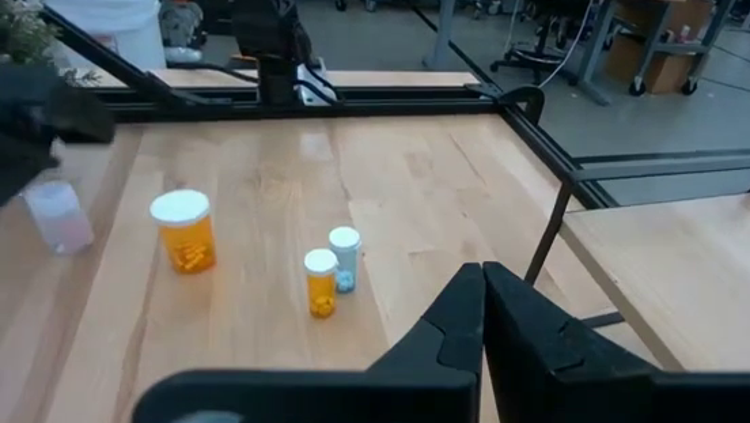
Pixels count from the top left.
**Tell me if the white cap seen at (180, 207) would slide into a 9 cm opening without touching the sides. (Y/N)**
Y

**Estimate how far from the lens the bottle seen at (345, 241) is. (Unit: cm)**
37.6

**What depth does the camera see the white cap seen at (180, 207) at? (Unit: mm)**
372

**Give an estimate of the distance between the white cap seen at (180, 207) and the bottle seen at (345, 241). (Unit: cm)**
14.4

